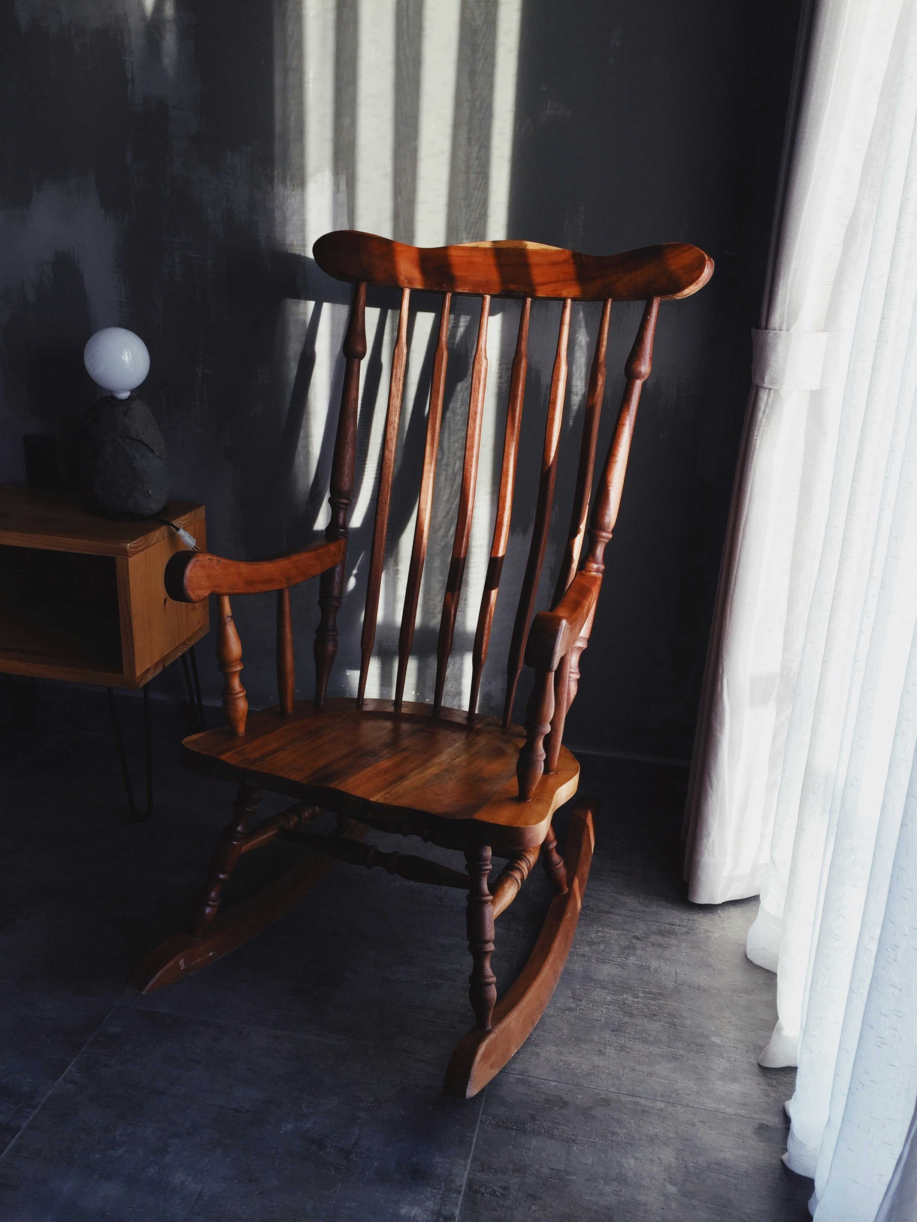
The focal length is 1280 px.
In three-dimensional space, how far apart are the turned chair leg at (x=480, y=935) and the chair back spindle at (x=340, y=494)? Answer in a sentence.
The turned chair leg at (x=480, y=935) and the chair back spindle at (x=340, y=494) are 0.63 meters apart.
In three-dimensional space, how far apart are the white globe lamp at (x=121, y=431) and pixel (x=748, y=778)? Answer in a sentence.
The white globe lamp at (x=121, y=431) and pixel (x=748, y=778) are 1.04 meters apart.
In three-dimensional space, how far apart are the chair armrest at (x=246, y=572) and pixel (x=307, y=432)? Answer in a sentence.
The chair armrest at (x=246, y=572) and pixel (x=307, y=432) are 0.57 meters apart.
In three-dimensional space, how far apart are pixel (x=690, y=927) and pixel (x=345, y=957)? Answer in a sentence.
Pixel (x=690, y=927) and pixel (x=345, y=957) are 0.50 meters apart.
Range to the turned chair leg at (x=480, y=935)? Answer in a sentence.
The turned chair leg at (x=480, y=935) sits 1.54 meters from the camera.
